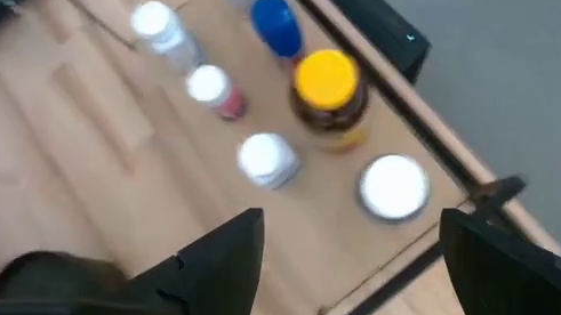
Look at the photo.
To shift a zoomed-in viewing window from the white-capped bottle near (158,26) over to the white cap near (394,179), would the window move left or right?
=> right
If this camera image were flipped horizontally twice, which side of the white-capped bottle near (158,26) would the yellow-capped bottle near (330,99) be on: right or left?
=> right
With y measured downward from the top of the image, whose center has the lower y number, the yellow-capped bottle near (330,99) or the white-capped bottle near (158,26)?
=> the white-capped bottle
